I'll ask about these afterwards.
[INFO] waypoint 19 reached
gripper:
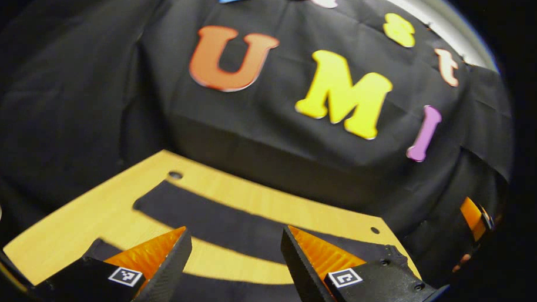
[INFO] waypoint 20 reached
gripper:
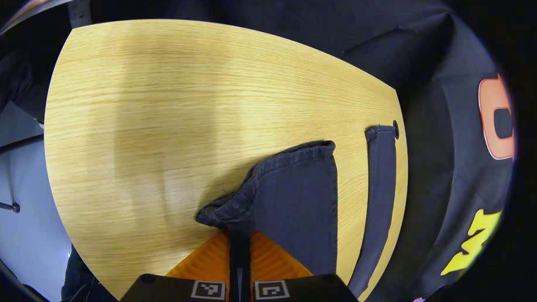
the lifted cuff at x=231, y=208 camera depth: 12.8 centimetres
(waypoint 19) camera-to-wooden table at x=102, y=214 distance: 25.1 centimetres
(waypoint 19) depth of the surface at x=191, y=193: 48.5 centimetres
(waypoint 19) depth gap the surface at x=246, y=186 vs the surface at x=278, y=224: 17.6 centimetres
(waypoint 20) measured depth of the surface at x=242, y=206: 13.4 centimetres
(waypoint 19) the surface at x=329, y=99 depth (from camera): 57.3 centimetres
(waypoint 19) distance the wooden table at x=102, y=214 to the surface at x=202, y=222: 23.4 centimetres
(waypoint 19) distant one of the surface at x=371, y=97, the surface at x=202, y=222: the surface at x=371, y=97
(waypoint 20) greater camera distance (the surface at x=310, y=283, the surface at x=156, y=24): the surface at x=156, y=24
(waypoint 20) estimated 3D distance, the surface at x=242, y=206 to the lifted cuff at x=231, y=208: 0.9 centimetres
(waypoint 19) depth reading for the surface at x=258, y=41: 53.2 centimetres
